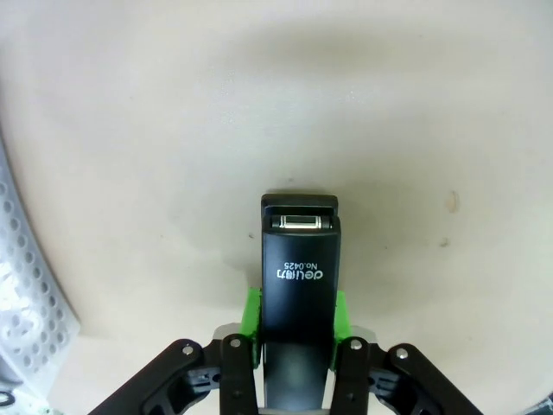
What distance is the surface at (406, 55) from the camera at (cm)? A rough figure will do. 9
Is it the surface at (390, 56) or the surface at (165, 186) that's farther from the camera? surface at (165, 186)
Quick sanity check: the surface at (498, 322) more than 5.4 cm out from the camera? yes
